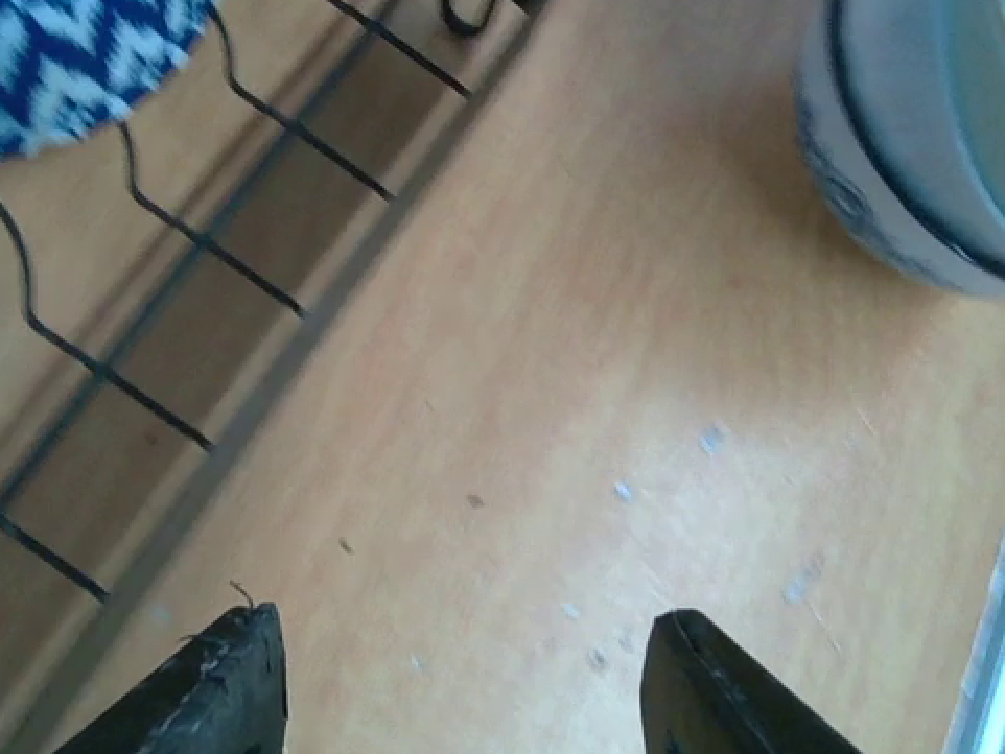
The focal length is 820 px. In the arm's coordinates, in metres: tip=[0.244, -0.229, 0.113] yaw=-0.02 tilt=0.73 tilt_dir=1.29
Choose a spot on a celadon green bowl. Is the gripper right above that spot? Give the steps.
Celadon green bowl: at (997, 67)
Going straight down, the gripper lands at: (367, 610)
Error right in the picture ~ 0.105 m
Error up in the picture ~ 0.101 m
Picture right, in the arm's axes = (cos(yaw), sin(yaw)) = (cos(-0.02), sin(-0.02)) = (1.000, -0.020)
Picture up, in the arm's axes = (-sin(yaw), cos(yaw)) = (0.020, 1.000)
Move = error right * picture right + error up * picture up = 0.105 * (1.000, -0.020) + 0.101 * (0.020, 1.000) = (0.107, 0.099) m
Goal = tip + move = (0.244, -0.229) + (0.107, 0.099) = (0.351, -0.130) m
Distance to move = sqrt(0.107**2 + 0.099**2) = 0.146 m
Lined up (within 0.02 m)? 0.146 >= 0.02, so no
